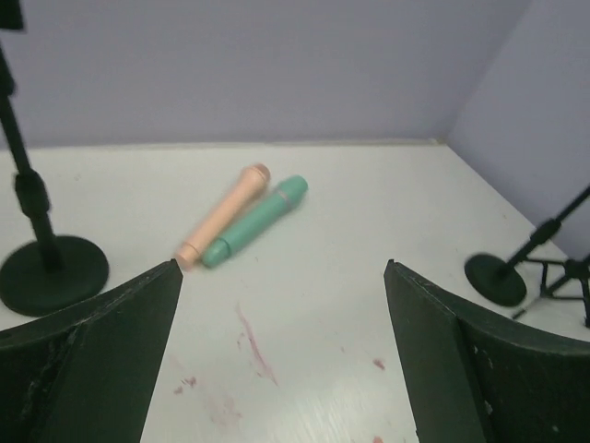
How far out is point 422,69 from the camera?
79.7 cm

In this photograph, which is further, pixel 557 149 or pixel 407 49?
pixel 557 149

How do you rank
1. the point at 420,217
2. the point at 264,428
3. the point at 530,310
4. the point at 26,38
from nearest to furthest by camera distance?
the point at 264,428
the point at 26,38
the point at 530,310
the point at 420,217

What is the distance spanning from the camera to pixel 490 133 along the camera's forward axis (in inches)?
35.94

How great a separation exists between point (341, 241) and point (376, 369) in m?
0.21

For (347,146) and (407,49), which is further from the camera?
(347,146)

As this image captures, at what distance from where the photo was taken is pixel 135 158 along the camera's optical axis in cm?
60.4

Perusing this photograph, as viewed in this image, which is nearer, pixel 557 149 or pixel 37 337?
pixel 37 337

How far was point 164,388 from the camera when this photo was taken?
369 mm

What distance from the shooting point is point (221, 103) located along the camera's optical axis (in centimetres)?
65.2

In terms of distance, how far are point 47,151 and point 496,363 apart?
668mm

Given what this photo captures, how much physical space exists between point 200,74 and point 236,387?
0.48 m

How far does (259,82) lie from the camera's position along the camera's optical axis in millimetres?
652

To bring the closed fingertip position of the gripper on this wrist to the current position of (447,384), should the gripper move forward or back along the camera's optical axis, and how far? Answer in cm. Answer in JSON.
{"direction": "back", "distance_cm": 6.0}

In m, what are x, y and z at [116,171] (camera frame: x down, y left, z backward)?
(-0.087, 0.288, -0.571)

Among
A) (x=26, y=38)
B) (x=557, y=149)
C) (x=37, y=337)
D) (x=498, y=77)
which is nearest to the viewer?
(x=37, y=337)

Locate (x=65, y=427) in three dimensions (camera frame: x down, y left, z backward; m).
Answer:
(0.044, 0.050, -0.077)

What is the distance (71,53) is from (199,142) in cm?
24.2

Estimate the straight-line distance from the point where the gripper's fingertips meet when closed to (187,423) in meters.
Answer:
0.29

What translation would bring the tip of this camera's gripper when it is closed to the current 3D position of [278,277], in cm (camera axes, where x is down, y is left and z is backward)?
(5.4, 2.0, -36.1)

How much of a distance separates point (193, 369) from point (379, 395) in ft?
0.72

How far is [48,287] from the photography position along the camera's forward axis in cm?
39.3

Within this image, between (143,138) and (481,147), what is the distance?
81.6 centimetres

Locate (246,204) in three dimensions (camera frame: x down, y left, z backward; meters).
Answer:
(-0.034, 0.081, -0.575)

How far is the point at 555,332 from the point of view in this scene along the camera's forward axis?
23.01 inches

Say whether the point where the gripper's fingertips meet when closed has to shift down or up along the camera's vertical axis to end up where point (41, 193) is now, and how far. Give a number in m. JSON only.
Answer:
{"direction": "up", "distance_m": 0.049}

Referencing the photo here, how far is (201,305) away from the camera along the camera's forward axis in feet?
1.46
